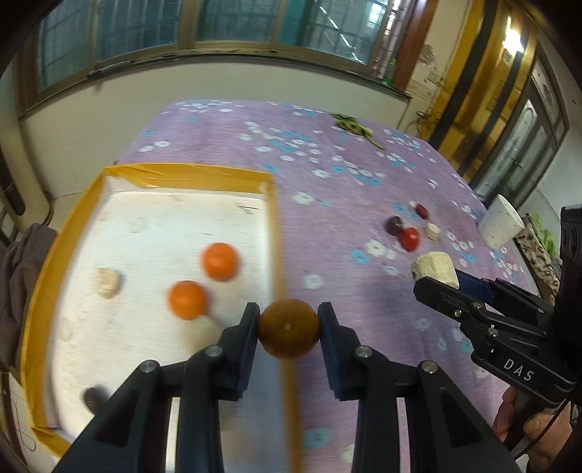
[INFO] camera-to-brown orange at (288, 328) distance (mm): 98
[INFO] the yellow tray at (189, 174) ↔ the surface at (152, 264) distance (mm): 117
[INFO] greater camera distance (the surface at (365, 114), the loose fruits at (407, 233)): surface at (365, 114)
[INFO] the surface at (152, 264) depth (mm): 192
